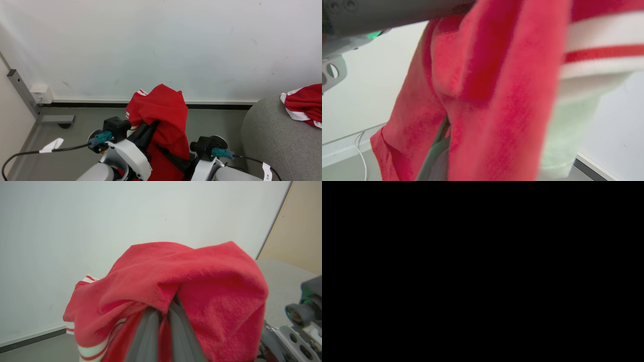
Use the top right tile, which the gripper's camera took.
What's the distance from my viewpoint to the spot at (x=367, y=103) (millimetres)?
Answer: ~581 mm
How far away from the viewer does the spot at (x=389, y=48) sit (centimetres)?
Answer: ~58.1 cm
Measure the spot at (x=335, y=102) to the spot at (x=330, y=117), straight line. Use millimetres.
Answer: ~57 mm
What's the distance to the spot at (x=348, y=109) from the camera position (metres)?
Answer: ~0.551 m
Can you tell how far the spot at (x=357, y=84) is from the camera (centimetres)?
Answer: ~55.1 cm
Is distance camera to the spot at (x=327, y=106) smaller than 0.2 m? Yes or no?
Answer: no
